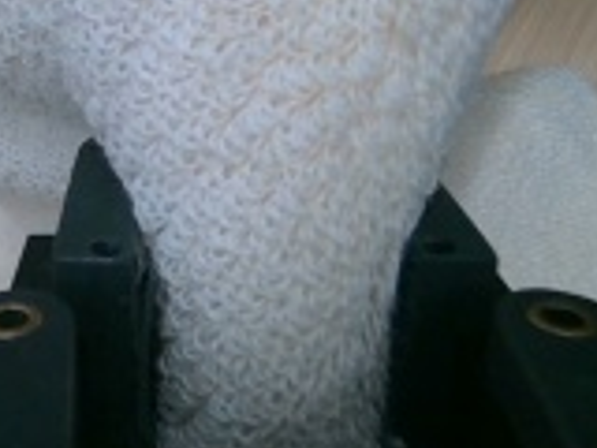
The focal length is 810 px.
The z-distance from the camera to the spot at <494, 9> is 90mm.
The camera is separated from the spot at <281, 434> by 84mm.
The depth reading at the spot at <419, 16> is 84mm.
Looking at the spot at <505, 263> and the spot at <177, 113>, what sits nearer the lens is the spot at <177, 113>.
